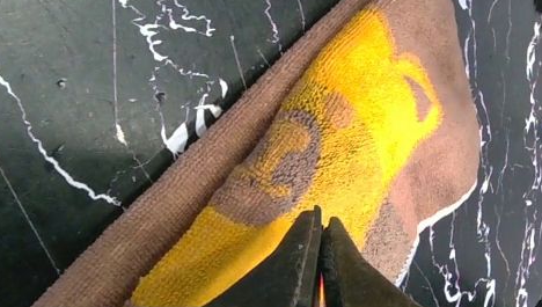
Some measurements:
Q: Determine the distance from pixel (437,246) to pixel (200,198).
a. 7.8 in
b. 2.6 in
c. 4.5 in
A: a
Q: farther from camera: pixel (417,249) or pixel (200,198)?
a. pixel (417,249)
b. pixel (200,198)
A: a
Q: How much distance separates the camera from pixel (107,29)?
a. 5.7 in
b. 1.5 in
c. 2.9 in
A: a
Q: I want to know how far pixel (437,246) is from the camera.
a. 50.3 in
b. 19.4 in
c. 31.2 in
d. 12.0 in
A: d
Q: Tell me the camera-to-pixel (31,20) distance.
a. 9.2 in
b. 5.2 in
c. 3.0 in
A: b
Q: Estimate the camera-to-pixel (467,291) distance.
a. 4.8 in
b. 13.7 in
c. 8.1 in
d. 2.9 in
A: b
